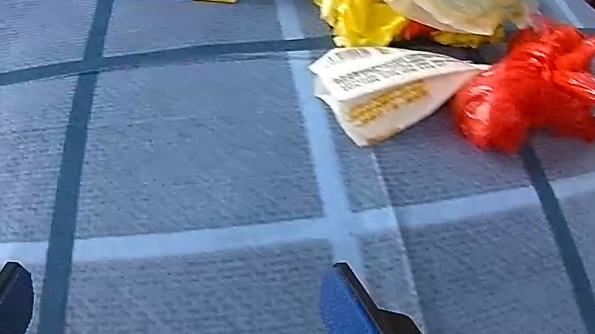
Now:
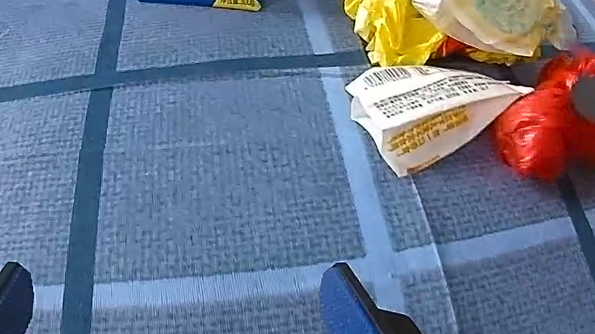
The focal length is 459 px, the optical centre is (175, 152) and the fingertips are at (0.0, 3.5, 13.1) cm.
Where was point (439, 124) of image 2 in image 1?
[397, 98]
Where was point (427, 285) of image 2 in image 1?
[383, 243]
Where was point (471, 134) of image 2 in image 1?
[431, 108]
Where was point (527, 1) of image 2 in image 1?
out of view
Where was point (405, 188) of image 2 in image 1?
[365, 157]
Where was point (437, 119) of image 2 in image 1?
[395, 93]
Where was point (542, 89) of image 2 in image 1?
[500, 65]
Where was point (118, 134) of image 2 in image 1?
[101, 111]
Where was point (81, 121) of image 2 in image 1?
[69, 101]
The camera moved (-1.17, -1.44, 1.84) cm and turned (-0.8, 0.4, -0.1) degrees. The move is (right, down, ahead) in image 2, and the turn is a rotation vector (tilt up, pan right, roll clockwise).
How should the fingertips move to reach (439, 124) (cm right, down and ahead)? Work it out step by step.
In image 1: (397, 98)
Lens distortion: too large to triangulate
Estimated depth ≈ 16.0 cm
Right of the camera ≈ 10.5 cm
Down from the camera ≈ -1.1 cm
Offset = (right, down, depth) − fingertips = (10.5, -1.1, 16.0) − (0.0, 3.5, 13.1) = (10.5, -4.6, 2.9) cm
Would closing now pinch that exact spot? no
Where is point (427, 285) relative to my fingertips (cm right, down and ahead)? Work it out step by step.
In image 1: (383, 243)
Lens distortion: too large to triangulate
Estimated depth ≈ 13.6 cm
Right of the camera ≈ 8.7 cm
Down from the camera ≈ 4.6 cm
Offset = (right, down, depth) − fingertips = (8.7, 4.6, 13.6) − (0.0, 3.5, 13.1) = (8.7, 1.1, 0.5) cm
Would closing now pinch that exact spot? no
